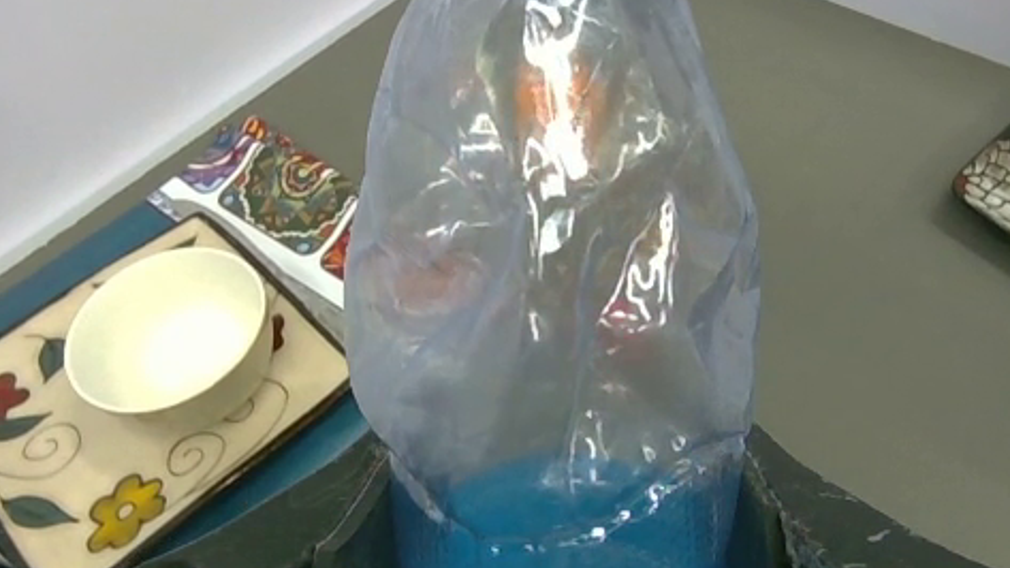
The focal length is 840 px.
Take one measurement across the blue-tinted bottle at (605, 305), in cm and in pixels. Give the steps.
Actual span ≈ 5.2 cm
Endpoints: (344, 305), (759, 305)
Span in pixels = 759 - 344 = 415 px
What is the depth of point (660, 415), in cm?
9.4
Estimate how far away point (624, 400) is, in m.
0.09
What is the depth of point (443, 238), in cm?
9.3
